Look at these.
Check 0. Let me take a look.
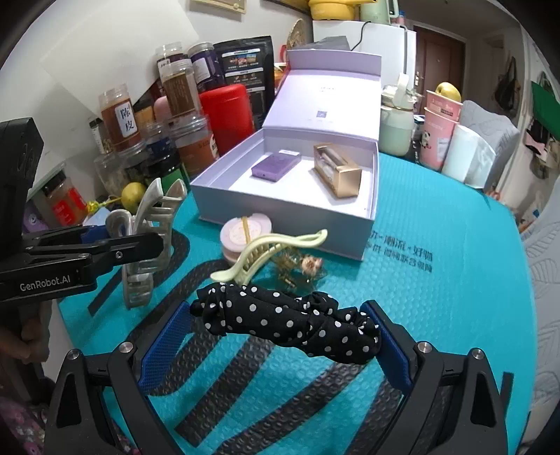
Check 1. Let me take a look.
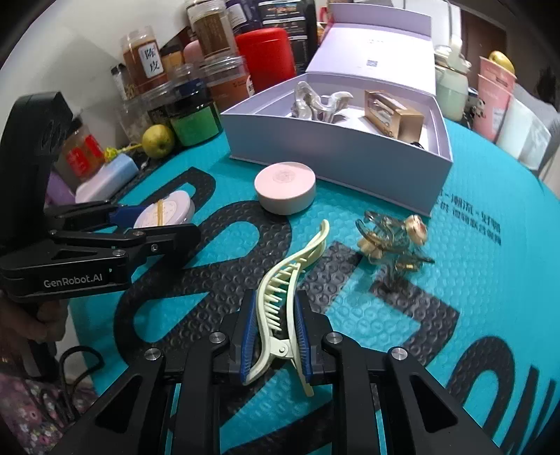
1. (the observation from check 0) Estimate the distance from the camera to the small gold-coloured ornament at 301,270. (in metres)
0.192 m
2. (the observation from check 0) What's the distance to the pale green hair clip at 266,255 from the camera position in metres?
0.185 m
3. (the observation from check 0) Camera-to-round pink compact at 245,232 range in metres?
0.217 m
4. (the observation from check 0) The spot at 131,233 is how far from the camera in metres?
0.144 m
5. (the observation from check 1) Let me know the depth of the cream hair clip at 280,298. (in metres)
0.123 m
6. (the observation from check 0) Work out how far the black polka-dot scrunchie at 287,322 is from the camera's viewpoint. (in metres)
0.095 m
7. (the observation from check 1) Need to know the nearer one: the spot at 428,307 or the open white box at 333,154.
the spot at 428,307
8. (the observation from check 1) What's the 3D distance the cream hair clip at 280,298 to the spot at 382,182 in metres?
0.123 m
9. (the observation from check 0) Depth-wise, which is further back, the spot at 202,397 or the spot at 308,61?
the spot at 308,61
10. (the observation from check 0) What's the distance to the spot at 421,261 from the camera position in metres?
0.213 m
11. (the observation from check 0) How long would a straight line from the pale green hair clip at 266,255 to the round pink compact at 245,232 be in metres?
0.044 m
